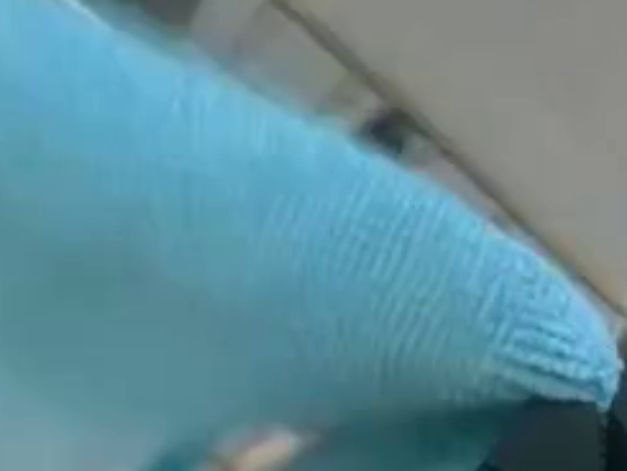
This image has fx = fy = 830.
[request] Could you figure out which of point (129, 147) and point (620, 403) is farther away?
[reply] point (129, 147)
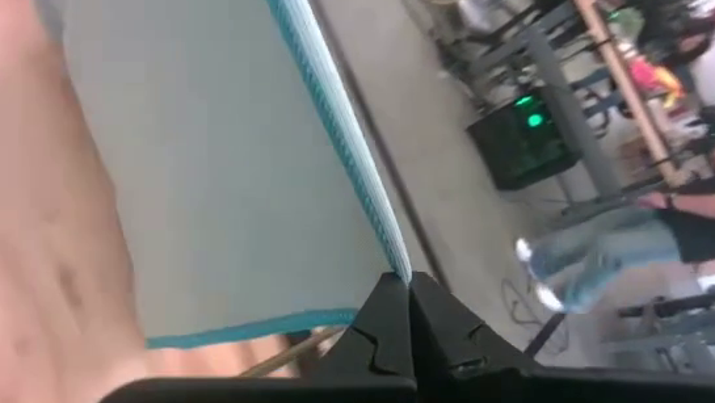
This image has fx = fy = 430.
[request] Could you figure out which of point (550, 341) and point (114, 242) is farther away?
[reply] point (550, 341)
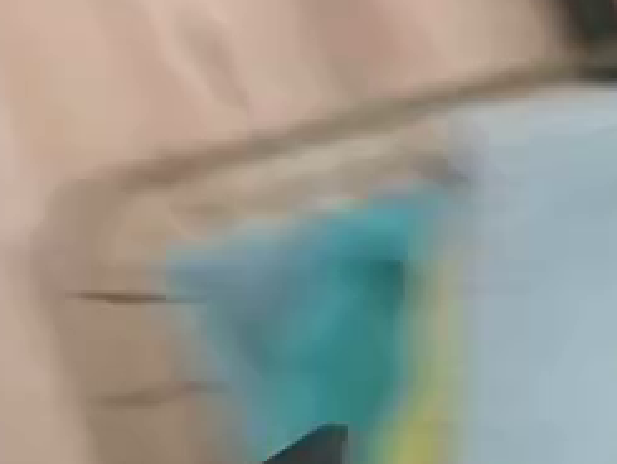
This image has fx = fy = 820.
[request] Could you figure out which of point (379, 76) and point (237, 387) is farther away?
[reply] point (379, 76)
